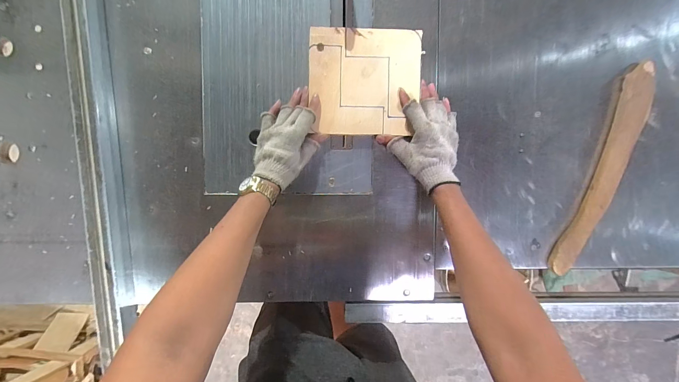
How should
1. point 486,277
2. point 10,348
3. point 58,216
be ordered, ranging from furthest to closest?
point 10,348 > point 58,216 > point 486,277

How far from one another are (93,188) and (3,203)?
0.18m

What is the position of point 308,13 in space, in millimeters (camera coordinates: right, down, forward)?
(-52, -302, 495)

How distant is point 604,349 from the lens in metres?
1.24

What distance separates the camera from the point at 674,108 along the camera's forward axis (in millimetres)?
517

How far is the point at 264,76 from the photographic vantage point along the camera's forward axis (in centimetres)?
49.9

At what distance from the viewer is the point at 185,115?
19.49 inches

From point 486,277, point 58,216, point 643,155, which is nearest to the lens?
point 486,277

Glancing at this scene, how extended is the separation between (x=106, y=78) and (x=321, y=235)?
0.43 meters

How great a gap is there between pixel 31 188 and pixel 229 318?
44.0cm

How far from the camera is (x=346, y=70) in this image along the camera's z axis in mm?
490

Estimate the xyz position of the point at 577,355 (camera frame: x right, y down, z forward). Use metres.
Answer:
(0.998, 0.690, 1.216)

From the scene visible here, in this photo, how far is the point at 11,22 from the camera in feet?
1.53

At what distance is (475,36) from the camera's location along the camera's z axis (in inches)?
19.87

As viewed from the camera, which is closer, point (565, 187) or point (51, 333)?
point (565, 187)

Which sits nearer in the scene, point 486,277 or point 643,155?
point 486,277

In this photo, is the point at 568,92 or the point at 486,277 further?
the point at 568,92

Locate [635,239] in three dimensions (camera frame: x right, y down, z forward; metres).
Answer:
(0.536, 0.088, 0.525)

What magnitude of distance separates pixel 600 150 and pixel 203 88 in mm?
703

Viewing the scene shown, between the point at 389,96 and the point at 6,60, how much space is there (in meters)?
0.63

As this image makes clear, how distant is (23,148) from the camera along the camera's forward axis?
478mm

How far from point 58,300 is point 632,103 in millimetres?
1052

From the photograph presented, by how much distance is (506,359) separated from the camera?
0.31 m
